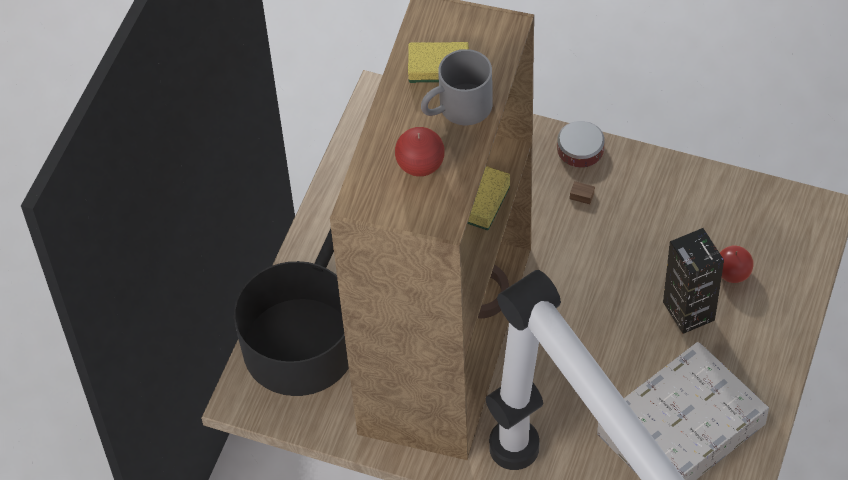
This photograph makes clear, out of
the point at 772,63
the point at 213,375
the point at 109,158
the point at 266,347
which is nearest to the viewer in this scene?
the point at 109,158

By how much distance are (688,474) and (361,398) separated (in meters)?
0.541

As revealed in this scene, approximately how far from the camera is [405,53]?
10.255 ft

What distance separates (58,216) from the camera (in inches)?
126.51

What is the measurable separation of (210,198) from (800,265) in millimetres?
1084

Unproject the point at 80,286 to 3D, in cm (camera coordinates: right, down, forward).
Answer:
(-55.3, 7.5, 337.8)

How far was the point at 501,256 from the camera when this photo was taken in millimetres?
3676

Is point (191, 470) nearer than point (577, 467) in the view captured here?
No

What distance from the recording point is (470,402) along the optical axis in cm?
351.5

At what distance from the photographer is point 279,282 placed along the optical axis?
3.591 metres

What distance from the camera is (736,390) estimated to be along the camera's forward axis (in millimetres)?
3449

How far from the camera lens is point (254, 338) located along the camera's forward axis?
360.2 centimetres

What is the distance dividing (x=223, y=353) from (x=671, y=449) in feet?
3.815

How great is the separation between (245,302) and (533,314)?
2.358ft

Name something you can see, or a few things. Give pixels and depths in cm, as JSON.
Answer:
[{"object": "box", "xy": [693, 280], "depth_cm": 344.5}, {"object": "block", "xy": [582, 192], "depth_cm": 372.9}]

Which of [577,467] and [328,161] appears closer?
[577,467]

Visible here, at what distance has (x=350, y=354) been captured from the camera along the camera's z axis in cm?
327.4

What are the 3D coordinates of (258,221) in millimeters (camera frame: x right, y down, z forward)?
(-333, -37, 4218)
